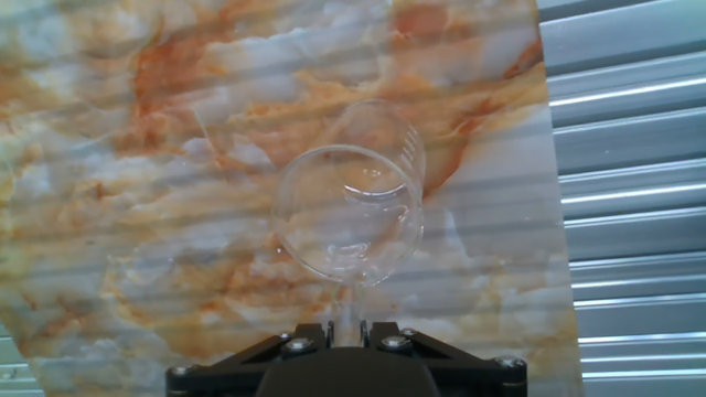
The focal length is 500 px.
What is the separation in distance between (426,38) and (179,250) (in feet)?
0.992

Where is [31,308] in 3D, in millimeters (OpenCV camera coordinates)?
(-356, 125, 549)

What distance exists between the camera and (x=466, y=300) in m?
0.448

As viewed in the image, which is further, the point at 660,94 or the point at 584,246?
the point at 584,246

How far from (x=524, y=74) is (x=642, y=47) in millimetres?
79

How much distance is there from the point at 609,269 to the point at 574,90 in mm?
154

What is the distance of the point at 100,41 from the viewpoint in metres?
0.411

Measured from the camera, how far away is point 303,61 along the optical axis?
388 millimetres

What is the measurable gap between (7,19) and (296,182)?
277 millimetres

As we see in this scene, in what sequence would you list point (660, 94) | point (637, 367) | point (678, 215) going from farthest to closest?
point (637, 367) → point (678, 215) → point (660, 94)

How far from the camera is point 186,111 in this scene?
0.423 m

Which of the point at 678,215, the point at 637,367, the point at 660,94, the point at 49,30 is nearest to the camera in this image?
the point at 660,94

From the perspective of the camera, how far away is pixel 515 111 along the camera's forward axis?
0.376 metres

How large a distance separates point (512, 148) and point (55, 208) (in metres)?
0.429

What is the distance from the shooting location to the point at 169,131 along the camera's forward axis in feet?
1.421

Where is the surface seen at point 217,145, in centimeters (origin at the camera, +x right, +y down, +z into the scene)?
(-11.9, -4.2, 43.0)

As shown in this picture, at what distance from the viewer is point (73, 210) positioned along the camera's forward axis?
0.485m

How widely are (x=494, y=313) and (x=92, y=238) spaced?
1.291ft

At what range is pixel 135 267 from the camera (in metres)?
0.500

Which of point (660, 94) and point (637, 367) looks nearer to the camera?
point (660, 94)

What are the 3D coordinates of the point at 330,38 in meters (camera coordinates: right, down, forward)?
(-0.020, -0.118, 0.378)

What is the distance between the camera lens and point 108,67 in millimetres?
419

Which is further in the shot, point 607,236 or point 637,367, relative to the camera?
point 637,367
